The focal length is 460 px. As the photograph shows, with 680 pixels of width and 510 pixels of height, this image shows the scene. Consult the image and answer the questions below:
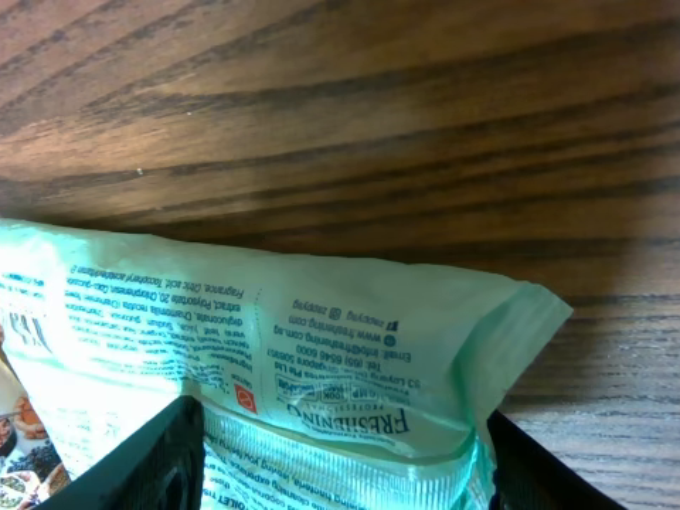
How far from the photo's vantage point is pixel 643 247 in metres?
0.072

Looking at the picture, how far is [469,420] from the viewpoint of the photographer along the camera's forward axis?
0.074m

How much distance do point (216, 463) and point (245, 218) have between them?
0.169 feet

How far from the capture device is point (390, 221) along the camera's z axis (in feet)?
0.275

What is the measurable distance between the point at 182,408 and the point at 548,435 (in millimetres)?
73

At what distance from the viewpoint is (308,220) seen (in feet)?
0.293

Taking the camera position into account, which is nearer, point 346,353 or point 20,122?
point 346,353

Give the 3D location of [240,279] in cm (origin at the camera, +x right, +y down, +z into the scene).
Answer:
(-1.8, 0.4, 8.1)

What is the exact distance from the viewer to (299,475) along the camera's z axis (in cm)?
8.7

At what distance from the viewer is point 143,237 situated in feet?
0.317

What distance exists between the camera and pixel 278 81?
0.258ft

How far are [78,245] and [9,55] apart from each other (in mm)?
43

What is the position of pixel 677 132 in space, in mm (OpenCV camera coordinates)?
(47, -17, 63)

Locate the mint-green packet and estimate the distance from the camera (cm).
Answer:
(248, 340), 8.1 cm

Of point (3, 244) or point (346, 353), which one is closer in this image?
point (346, 353)

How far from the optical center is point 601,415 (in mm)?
88

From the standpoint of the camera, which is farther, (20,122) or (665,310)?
(20,122)

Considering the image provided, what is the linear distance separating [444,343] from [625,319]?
34 mm
